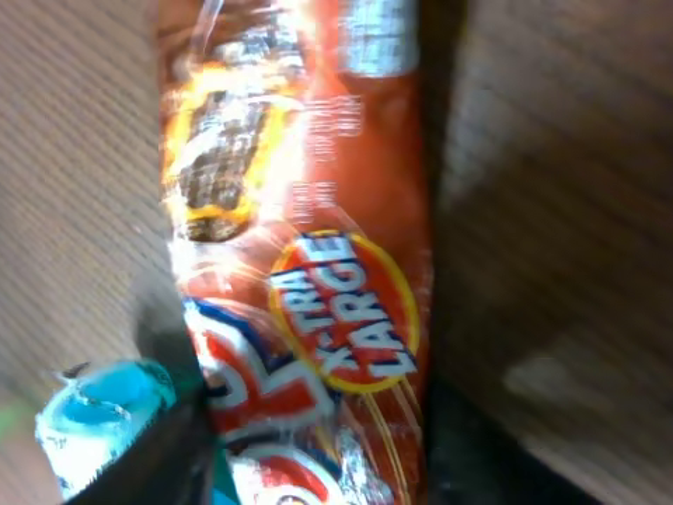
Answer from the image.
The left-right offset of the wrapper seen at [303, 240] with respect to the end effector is 0.1 cm left.
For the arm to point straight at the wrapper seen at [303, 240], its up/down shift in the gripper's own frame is 4.3 cm up.
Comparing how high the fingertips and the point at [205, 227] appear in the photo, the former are lower.
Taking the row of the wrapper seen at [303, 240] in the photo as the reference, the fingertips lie below it.
